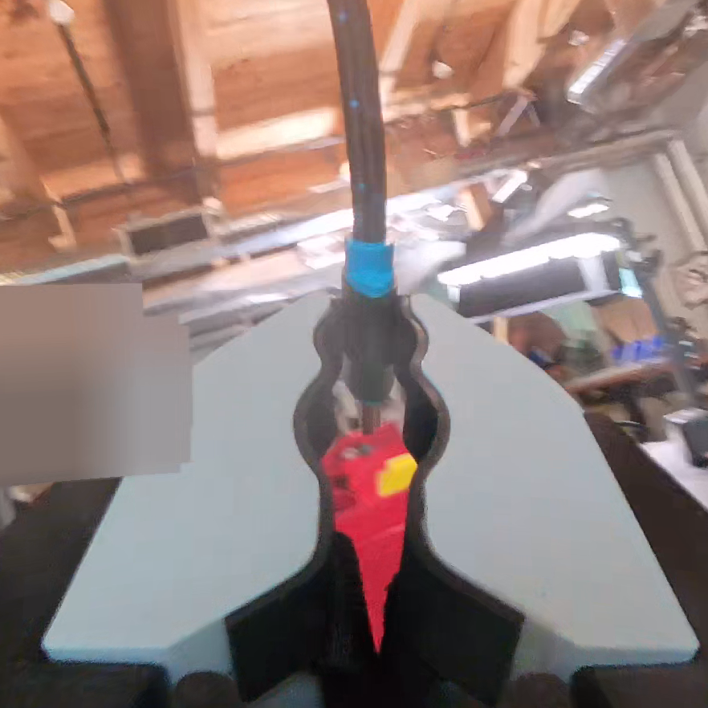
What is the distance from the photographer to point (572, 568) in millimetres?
71

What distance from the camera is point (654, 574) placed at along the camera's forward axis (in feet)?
0.232

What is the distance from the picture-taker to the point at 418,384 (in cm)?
10.1

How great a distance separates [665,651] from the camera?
0.208 ft

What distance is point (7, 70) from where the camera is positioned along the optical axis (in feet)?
12.114

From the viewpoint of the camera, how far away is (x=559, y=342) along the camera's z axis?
16.187 ft
